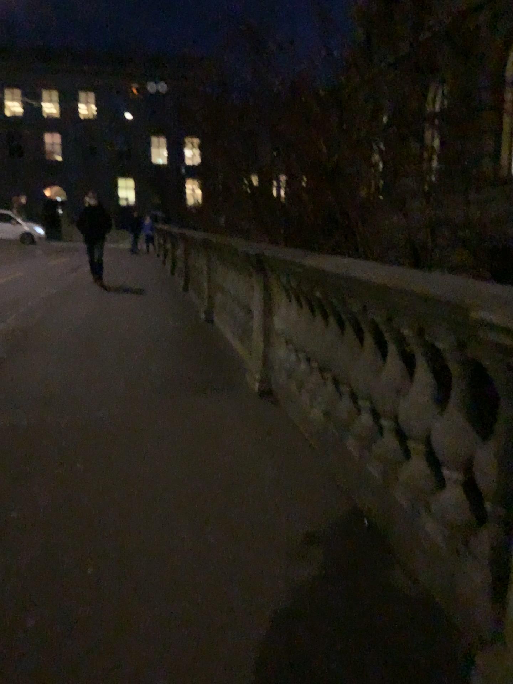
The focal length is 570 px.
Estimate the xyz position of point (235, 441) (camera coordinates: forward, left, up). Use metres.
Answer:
(3.47, 0.12, -0.64)

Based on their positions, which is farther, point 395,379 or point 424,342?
point 395,379

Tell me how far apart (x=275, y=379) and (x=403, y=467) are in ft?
6.20

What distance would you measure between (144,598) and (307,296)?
194 centimetres

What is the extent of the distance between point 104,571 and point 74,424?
68.2 inches

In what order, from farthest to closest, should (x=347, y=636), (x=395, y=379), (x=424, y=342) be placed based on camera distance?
(x=395, y=379), (x=424, y=342), (x=347, y=636)

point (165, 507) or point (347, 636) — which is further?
point (165, 507)

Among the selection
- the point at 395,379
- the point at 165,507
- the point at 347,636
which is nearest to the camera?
the point at 347,636

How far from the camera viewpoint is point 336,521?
249 centimetres

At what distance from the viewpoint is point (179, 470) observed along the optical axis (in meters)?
3.09

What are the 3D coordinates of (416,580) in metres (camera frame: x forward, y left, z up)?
(2.01, -0.57, -0.86)

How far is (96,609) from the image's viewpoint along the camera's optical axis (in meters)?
2.00

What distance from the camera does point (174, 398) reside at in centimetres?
429

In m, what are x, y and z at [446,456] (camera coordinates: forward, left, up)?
(2.04, -0.68, -0.44)

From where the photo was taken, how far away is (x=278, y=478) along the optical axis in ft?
9.73

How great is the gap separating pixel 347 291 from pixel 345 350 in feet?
1.58

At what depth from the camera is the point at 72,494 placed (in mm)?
2844

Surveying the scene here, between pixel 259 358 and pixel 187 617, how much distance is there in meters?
2.67

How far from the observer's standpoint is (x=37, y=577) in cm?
219

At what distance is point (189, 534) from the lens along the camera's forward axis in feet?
8.09

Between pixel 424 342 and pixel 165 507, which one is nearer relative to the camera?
pixel 424 342

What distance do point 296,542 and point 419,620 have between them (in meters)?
0.61

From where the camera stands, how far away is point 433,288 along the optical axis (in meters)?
1.88
